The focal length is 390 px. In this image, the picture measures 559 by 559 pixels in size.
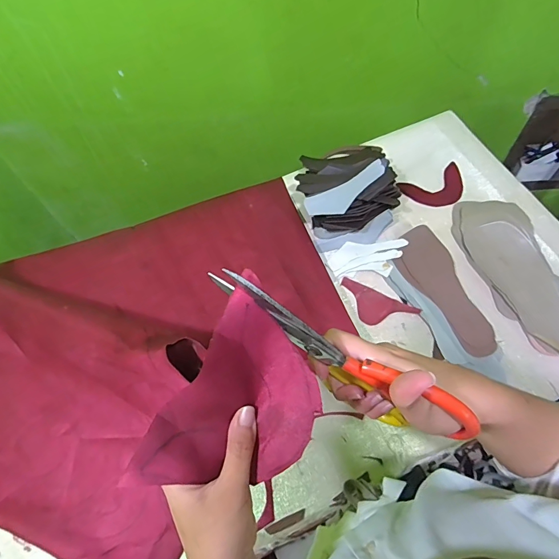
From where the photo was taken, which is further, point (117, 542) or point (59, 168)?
point (59, 168)

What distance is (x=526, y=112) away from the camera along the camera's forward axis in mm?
1109

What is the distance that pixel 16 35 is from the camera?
922 millimetres

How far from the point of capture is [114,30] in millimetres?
917

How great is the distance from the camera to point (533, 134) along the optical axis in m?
1.279

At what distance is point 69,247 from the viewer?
2.621 ft

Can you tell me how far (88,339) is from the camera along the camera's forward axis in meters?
0.549

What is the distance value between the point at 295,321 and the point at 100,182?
1335mm

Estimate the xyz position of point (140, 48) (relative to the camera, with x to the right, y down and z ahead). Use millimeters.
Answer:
(-333, -551, 957)

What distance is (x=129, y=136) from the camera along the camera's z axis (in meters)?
1.187

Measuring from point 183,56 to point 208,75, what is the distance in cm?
7.2

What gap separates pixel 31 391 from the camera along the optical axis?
65.2 cm

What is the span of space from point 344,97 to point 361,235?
503mm

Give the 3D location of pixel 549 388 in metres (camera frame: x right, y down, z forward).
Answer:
(0.419, 0.170, 0.601)

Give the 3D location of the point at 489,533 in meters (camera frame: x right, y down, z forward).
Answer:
(0.143, 0.174, 0.264)

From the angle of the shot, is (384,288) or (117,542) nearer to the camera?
(117,542)

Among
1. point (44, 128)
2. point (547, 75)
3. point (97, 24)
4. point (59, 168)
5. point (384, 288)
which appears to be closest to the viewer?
point (384, 288)

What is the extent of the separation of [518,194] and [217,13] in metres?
0.749

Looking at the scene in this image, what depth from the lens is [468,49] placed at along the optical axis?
0.985 meters

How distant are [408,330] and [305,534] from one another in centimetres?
34.6

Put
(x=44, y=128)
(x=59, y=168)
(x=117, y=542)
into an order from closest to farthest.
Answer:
(x=117, y=542)
(x=44, y=128)
(x=59, y=168)

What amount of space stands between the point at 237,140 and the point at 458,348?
0.871 meters
